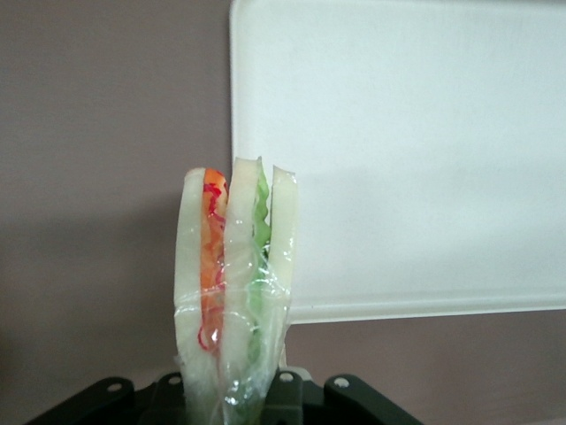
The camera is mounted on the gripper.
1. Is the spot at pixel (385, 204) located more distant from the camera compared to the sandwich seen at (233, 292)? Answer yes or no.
yes
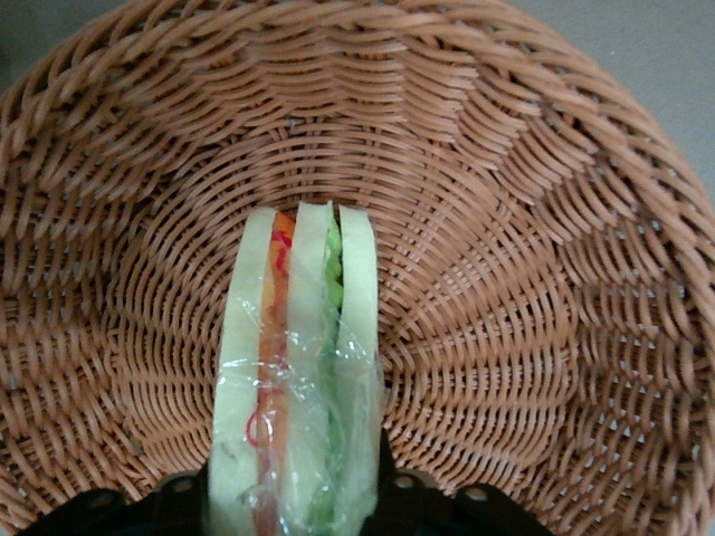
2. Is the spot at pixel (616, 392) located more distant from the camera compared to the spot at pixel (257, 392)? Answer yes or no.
yes
